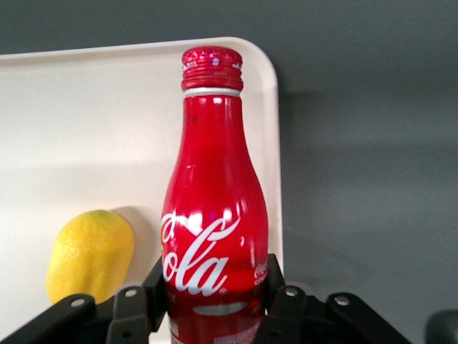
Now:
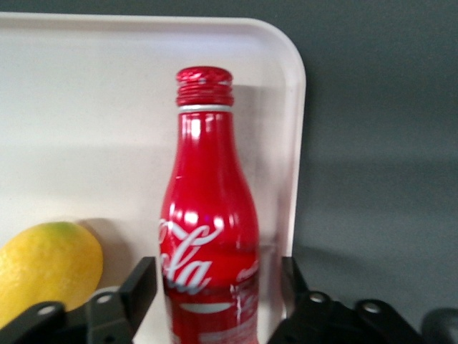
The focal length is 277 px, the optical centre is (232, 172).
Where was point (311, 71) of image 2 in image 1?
[281, 72]
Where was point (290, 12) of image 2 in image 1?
[259, 28]
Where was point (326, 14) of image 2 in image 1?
[288, 26]
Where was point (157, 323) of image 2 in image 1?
hidden
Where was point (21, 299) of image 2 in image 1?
[84, 269]
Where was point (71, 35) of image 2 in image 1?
[88, 66]
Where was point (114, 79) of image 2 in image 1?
[127, 96]
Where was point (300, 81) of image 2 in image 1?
[273, 81]
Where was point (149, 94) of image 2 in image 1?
[156, 106]
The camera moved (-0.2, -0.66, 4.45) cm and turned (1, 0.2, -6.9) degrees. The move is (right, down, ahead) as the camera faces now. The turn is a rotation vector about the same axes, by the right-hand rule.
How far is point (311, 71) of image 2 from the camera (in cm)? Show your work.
Same point in image 1: (281, 72)
Lens distortion: small
With the camera's turn undone = (281, 72) rotated by (-1, -0.2, 6.9) degrees = (291, 84)
Disparity in x = 291 - 311 = -20 px
Pixels from centre = 291 - 232 = 59 px
Depth = (focal length * move right - pixels from centre * move ahead) / disparity = (277 * (-0.2) - 59 * 4.45) / (-20) = (-55.4 - 262.55) / (-20) = -317.95 / (-20) = 15.9 cm
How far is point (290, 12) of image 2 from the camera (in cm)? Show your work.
Same point in image 1: (259, 28)
Lens distortion: small
With the camera's turn undone = (259, 28) rotated by (-1, -0.2, 6.9) degrees = (274, 38)
Disparity in y = 38 - 12 = 26 px
Pixels from centre = 38 - 172 = -134 px
Depth = (focal length * move down - pixels from centre * move ahead) / disparity = (277 * (-0.66) - (-134) * 4.45) / 26 = (-182.82 - (-596.3)) / 26 = 413.48 / 26 = 15.9 cm
